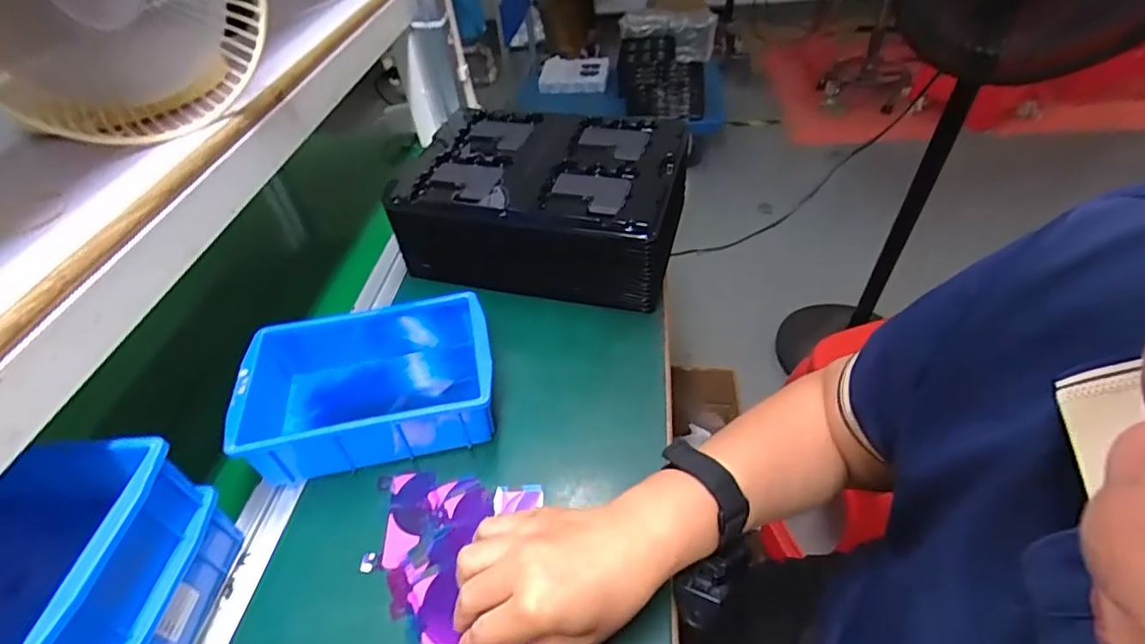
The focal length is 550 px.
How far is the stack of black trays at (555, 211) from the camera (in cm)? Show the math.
Endpoints: (389, 182), (679, 222)
Real size ≈ 33.8 cm
Size in the image = √((679 - 389)² + (222 - 182)²) = 293 px
Distance = focal length × real size / size in the image = 550 × 33.8 / 293 = 63.4 cm
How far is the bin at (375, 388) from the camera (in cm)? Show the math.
Endpoints: (225, 415), (493, 367)
Real size ≈ 23.6 cm
Size in the image = √((493 - 225)² + (415 - 367)²) = 272 px
Distance = focal length × real size / size in the image = 550 × 23.6 / 272 = 47.7 cm
